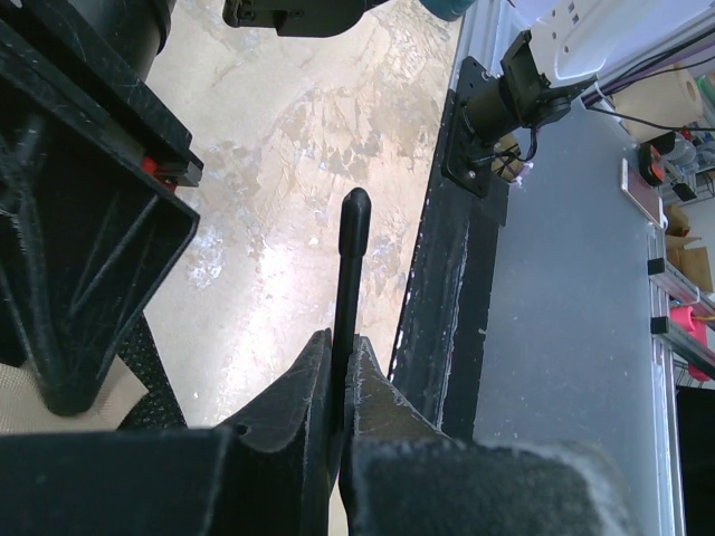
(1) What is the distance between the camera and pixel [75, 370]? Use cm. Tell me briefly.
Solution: Estimated at 14.0 cm.
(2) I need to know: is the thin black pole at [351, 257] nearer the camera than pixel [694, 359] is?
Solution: Yes.
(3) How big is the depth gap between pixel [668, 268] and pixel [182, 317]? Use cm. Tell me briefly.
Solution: Roughly 44.7 cm farther from the camera.
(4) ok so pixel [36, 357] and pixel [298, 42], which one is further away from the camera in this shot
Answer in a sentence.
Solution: I think pixel [298, 42].
